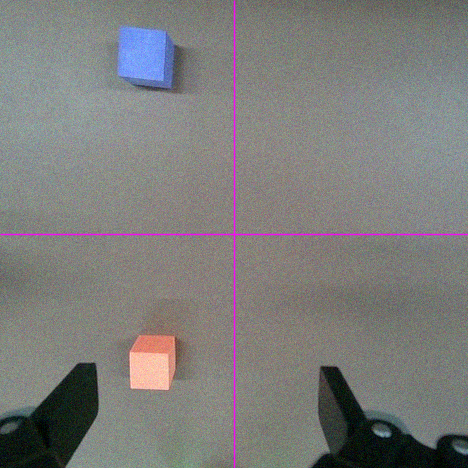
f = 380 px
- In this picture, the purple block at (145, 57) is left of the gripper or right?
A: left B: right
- A
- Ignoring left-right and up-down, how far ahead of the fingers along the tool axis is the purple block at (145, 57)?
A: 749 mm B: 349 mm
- B
